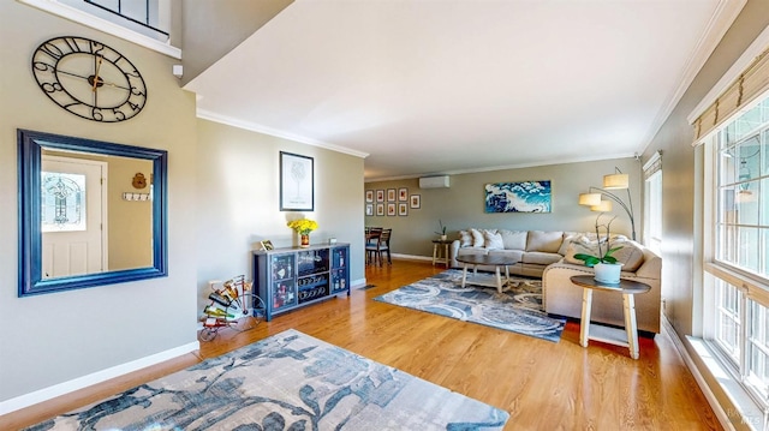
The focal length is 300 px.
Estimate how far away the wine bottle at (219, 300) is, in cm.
311.9
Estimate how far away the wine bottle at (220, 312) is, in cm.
305.4
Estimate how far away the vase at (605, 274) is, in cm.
268.9
